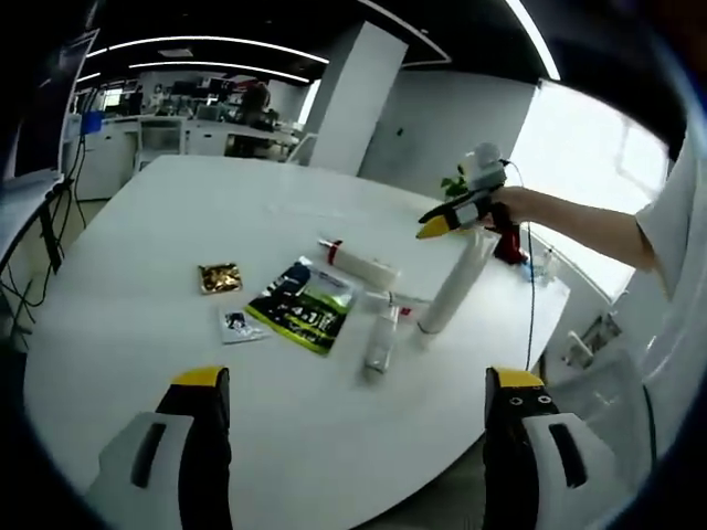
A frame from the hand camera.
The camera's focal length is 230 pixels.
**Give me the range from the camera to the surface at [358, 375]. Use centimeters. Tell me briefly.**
The surface at [358, 375] sits 24.7 cm from the camera.

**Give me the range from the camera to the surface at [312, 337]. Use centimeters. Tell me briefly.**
The surface at [312, 337] sits 27.0 cm from the camera.

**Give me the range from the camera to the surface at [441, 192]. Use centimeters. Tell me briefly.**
The surface at [441, 192] sits 276.6 cm from the camera.

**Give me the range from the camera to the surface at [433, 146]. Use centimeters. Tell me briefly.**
The surface at [433, 146] sits 276.5 cm from the camera.

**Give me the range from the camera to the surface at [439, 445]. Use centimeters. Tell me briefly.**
The surface at [439, 445] sits 18.9 cm from the camera.

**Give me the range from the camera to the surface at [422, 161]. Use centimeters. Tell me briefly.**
The surface at [422, 161] sits 294.3 cm from the camera.

